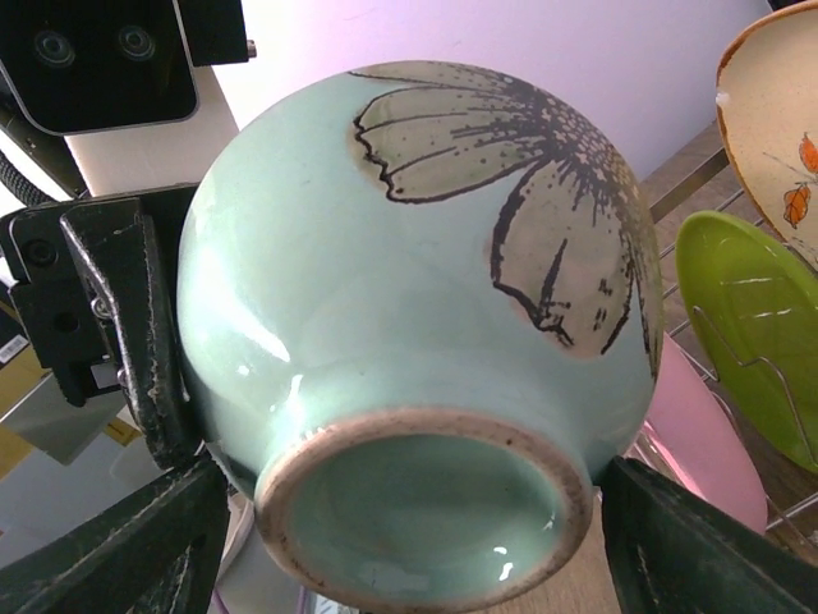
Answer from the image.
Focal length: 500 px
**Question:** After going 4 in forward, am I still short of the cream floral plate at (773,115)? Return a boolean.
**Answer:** True

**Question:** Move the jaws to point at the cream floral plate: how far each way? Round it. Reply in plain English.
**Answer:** To center the cream floral plate on the tool axis, the gripper moves 8 in to the right and 2 in up.

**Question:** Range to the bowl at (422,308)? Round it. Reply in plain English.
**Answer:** From the lens, the bowl is about 3 in away.

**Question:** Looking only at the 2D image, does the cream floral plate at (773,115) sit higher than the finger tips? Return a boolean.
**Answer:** True.

